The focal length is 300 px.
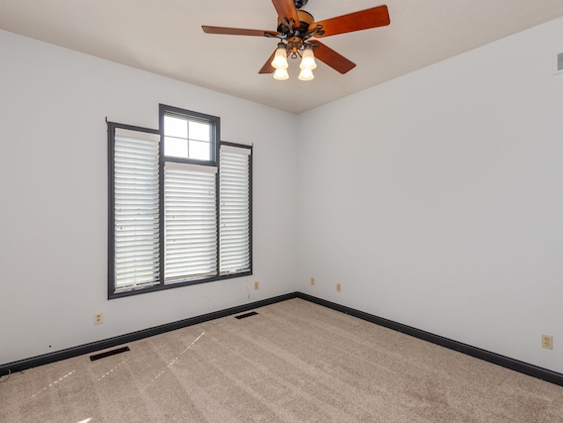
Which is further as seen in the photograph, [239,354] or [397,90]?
[397,90]

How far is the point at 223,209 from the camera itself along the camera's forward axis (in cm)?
406

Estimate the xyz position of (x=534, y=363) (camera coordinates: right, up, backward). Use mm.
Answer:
(2166, -1293, -2561)

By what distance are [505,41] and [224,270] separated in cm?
389

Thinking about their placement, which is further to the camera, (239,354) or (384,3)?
(239,354)

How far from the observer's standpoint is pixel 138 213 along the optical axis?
10.9 ft

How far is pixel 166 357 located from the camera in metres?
2.90

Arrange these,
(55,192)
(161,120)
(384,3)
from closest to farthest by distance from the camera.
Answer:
1. (384,3)
2. (55,192)
3. (161,120)

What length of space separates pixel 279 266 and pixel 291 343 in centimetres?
157

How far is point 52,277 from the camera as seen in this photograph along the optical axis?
9.27 ft

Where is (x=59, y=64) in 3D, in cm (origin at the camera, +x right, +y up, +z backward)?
(-211, 139, -286)

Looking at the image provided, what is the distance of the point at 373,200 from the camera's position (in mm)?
3816

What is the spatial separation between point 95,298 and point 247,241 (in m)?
1.95

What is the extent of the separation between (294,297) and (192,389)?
103 inches

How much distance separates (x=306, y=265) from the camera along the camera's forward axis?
4.76 metres

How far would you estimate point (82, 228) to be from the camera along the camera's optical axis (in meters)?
2.98

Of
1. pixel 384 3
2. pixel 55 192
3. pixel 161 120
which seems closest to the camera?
pixel 384 3

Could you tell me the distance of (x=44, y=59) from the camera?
9.12ft

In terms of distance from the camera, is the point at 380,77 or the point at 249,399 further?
the point at 380,77

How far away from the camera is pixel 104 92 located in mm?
3109

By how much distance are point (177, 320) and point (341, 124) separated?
131 inches

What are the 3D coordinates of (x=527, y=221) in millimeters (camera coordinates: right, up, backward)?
(2138, -85, -2600)

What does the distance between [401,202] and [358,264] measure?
3.34 feet
